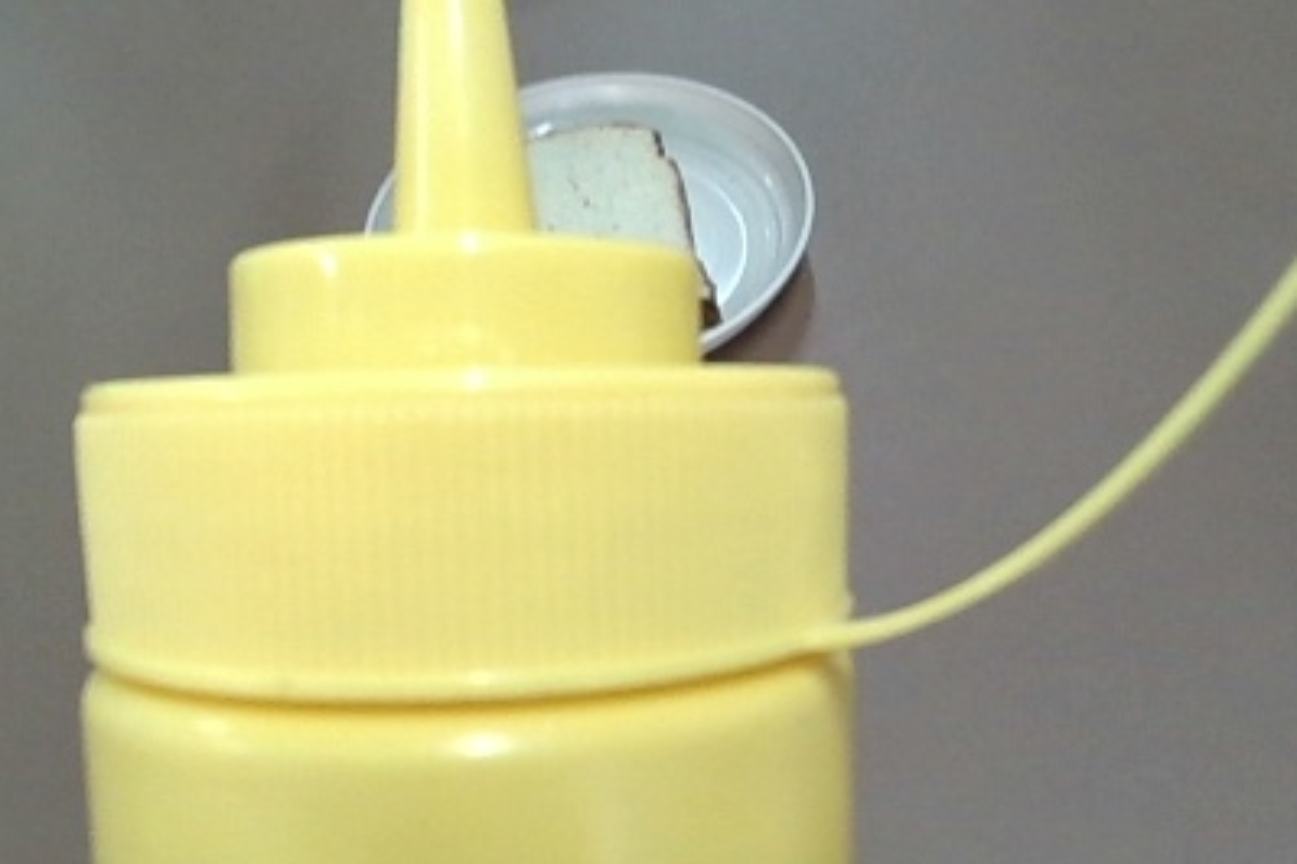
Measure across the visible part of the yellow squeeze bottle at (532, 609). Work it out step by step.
True size ~ 5.1 cm
Edge pixels: (93, 620), (845, 602)
Size in pixels = sqrt((845 - 93)**2 + (620 - 602)**2) = 752 px
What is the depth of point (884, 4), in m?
0.654
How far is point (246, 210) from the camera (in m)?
0.617
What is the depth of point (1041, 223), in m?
0.551
